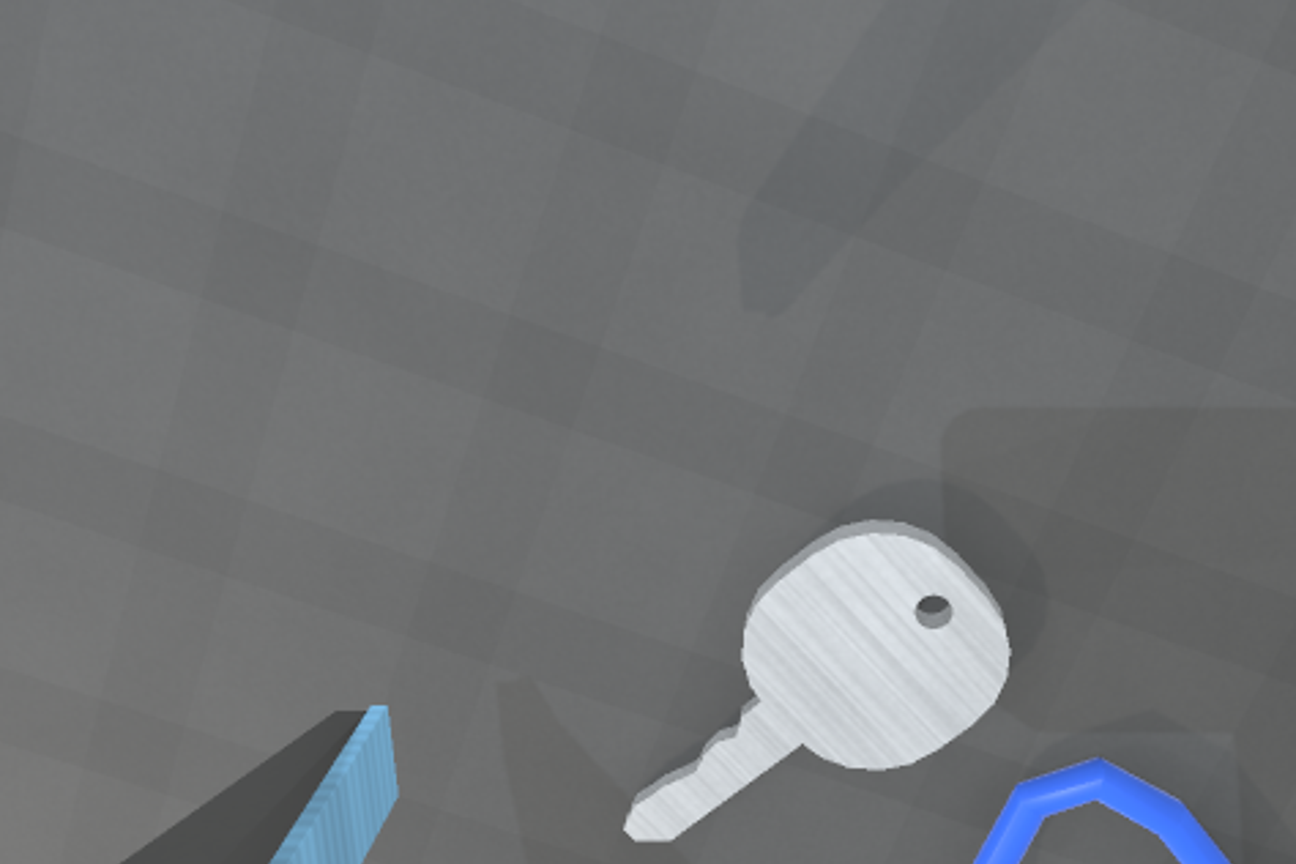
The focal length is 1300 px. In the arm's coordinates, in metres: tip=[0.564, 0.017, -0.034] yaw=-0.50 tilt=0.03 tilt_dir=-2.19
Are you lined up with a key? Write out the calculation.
Key: pixel (846, 668)
Spot straight below the gripper: (903, 620)
Error right in the picture: about -0.006 m
Error up in the picture: about -0.006 m
Picture right, in the arm's axes = (cos(yaw), sin(yaw)) = (cos(-0.50), sin(-0.50)) = (0.878, -0.479)
Picture up, in the arm's axes = (-sin(yaw), cos(yaw)) = (0.479, 0.878)
Move = error right * picture right + error up * picture up = -0.006 * (0.878, -0.479) + (-0.006) * (0.479, 0.878) = (-0.008, -0.002) m
Goal = tip + move = (0.564, 0.017) + (-0.008, -0.002) = (0.556, 0.015) m
Distance to move = sqrt((-0.008)^2 + (-0.002)^2) = 0.008 m
Lined up (within 0.02 m)? 0.008 < 0.02, so yes
